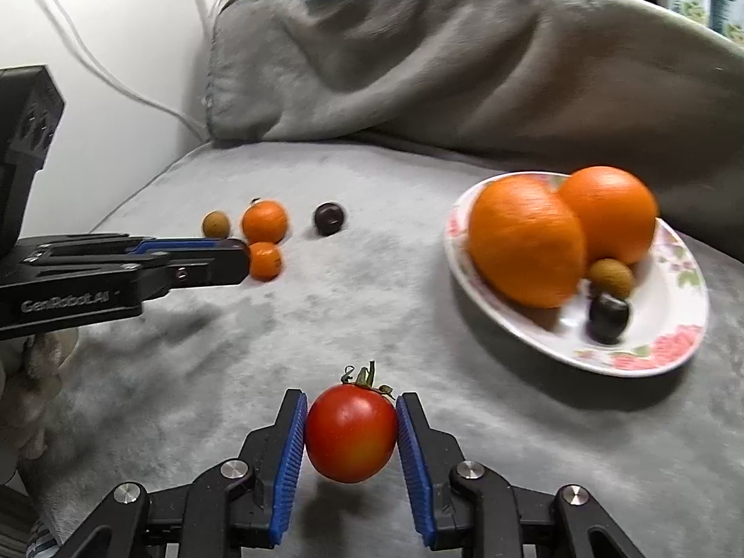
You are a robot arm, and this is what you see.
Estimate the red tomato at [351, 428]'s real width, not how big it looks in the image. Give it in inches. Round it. About 1 inch across.
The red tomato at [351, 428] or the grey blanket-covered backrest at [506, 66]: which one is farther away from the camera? I think the grey blanket-covered backrest.
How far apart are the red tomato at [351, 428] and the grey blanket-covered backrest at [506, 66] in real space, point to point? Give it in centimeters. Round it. Approximately 30 centimeters.
